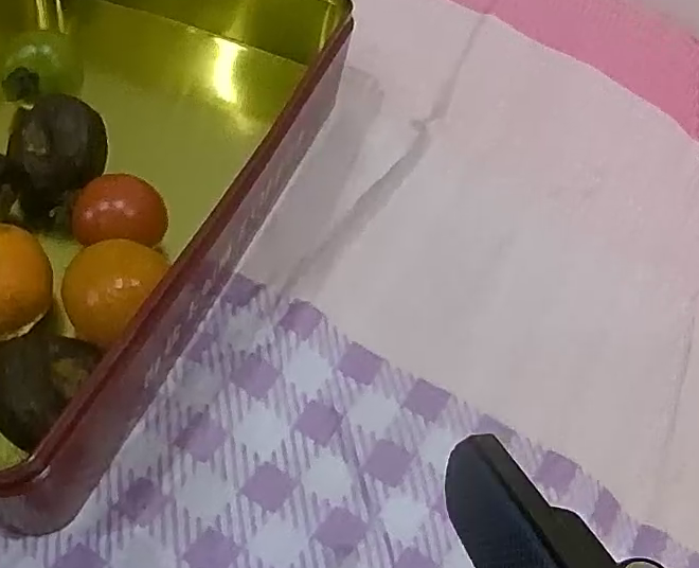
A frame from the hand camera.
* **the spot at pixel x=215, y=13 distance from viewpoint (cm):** 28.8
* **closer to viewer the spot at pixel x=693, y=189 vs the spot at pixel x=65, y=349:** spot at pixel x=65, y=349
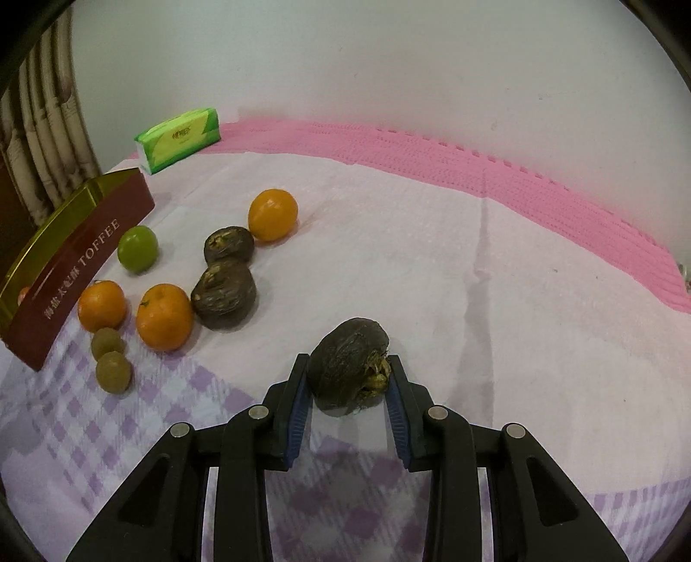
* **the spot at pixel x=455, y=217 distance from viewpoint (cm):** 21.3
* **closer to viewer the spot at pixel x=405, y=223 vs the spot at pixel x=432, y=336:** spot at pixel x=432, y=336
